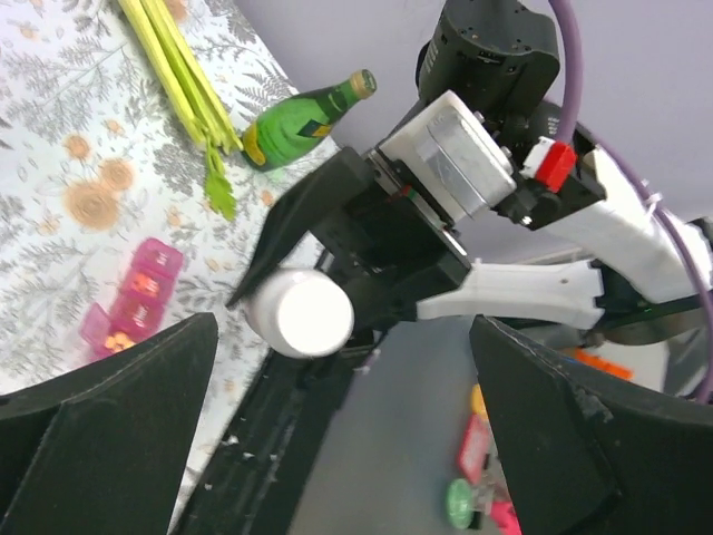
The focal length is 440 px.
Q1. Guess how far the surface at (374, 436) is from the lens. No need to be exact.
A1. ~62 cm

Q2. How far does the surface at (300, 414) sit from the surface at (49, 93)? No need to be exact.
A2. ~41 cm

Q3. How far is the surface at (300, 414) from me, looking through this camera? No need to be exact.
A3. ~52 cm

